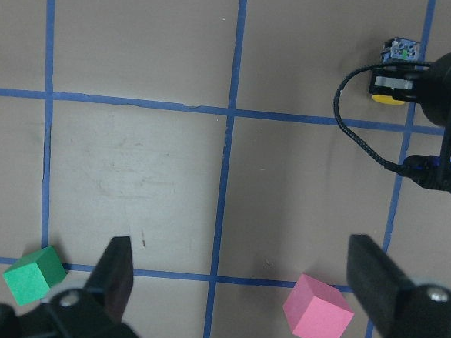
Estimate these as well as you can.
**Question:** Sorting the image centre and the pink cube at pixel column 319, row 313 by x descending, which comes first, the object or the centre?
**Answer:** The object.

**Question:** Suppose a tracker confused the two and placed the green cube at pixel column 31, row 276 at the pink cube at pixel column 319, row 313's location. In the image, is its error toward the left or right?
**Answer:** Right.

**Question:** To get the green cube at pixel column 31, row 276 centred in the shot as soon as possible, should the camera turn right or left?
**Answer:** Left.

